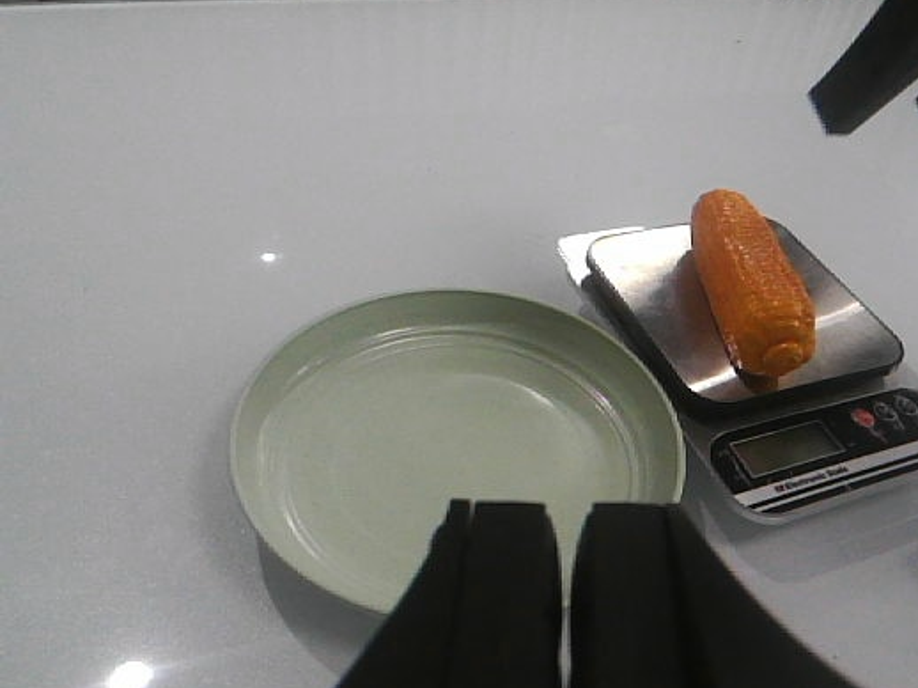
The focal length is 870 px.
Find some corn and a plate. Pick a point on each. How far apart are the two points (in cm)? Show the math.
Corn: at (762, 307), depth ≈ 40.6 cm
Plate: at (412, 401), depth ≈ 42.5 cm
Gap across the image ≈ 17.3 cm
Depth gap = 42.5 - 40.6 = 1.9 cm
Total distance = √(gap across the image² + depth gap²) = √(17.3² + 1.9²) = 17.4 cm
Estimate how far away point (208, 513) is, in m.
0.371
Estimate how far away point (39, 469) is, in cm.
37.7
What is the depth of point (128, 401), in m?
0.412
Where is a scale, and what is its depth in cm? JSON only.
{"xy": [801, 444], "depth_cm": 41.8}
